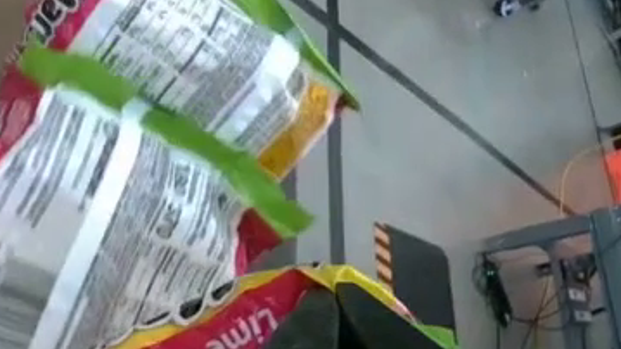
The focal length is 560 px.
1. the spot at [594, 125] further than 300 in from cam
No
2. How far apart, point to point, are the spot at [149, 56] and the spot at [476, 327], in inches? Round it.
Roughly 91 in
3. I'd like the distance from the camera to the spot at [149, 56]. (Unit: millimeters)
Roughly 170 mm
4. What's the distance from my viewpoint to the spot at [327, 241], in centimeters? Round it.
Roughly 172 cm
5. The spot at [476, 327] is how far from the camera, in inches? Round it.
Roughly 89 in
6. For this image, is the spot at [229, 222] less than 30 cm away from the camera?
Yes
